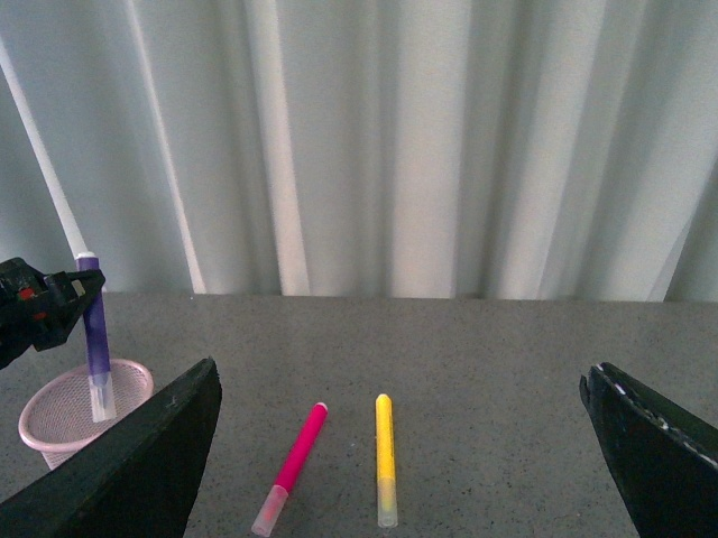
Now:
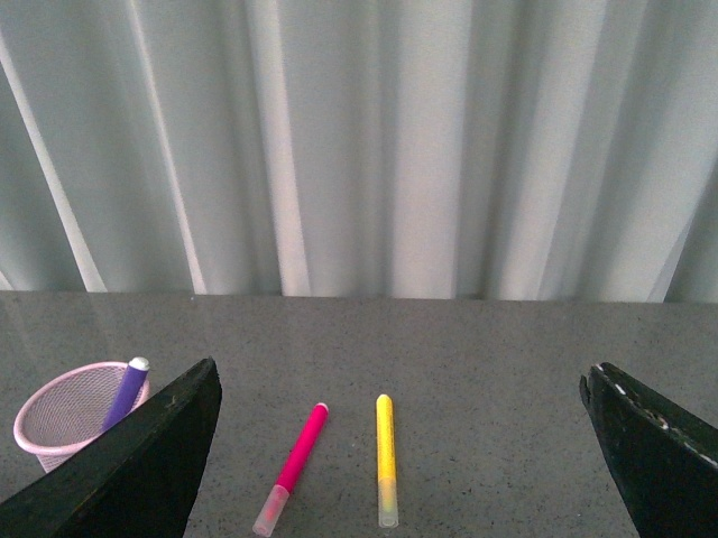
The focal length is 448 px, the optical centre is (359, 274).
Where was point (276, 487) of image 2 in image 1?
[275, 486]
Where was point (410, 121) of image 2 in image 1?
[409, 120]
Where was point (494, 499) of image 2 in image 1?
[493, 498]
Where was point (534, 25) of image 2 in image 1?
[533, 23]
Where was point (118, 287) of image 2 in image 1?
[117, 287]
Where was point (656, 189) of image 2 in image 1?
[657, 188]
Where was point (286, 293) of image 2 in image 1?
[286, 292]
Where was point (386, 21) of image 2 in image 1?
[385, 20]
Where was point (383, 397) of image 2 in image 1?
[382, 396]
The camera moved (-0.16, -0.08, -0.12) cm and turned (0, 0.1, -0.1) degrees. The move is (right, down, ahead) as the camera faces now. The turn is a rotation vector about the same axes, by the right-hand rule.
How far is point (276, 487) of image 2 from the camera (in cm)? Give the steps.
In image 1: (275, 486)
Lens distortion: small
With the camera's turn undone = (275, 486) rotated by (0, -0.1, 0.1) degrees = (274, 486)
Parallax in x = 274 - 276 = -2 px, too small to triangulate
Estimated depth ≈ 36.7 cm
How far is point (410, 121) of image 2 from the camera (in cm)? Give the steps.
In image 1: (409, 120)
Lens distortion: small
With the camera's turn undone = (409, 120) rotated by (0, -0.1, 0.1) degrees = (408, 120)
Parallax in x = 408 - 410 = -2 px, too small to triangulate
Estimated depth ≈ 52.8 cm
